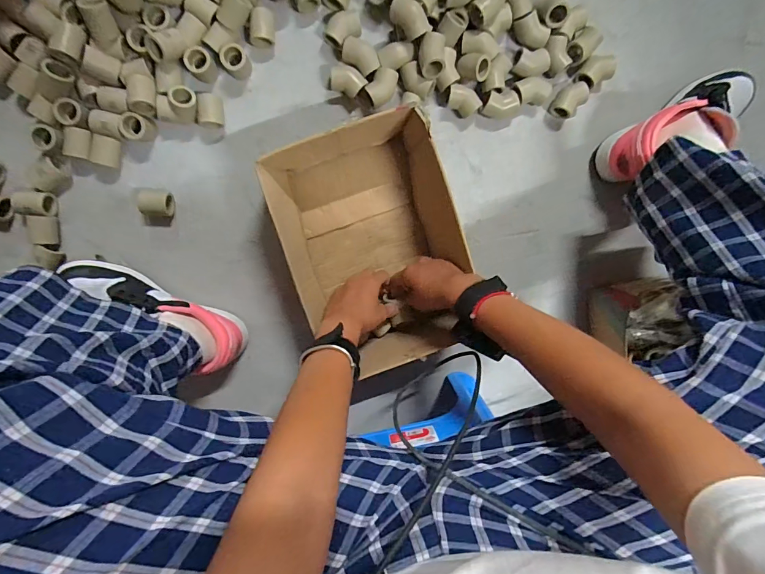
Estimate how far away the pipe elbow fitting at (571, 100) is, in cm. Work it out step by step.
Opposite edges: (584, 81), (554, 117)
True size ~ 7.1 cm
Size in pixels = sqrt((584 - 554)**2 + (117 - 81)**2) = 47 px
Focal length ~ 390 px
Depth = focal length * true size / size in pixels = 390 * 7.1 / 47 = 58.9 cm
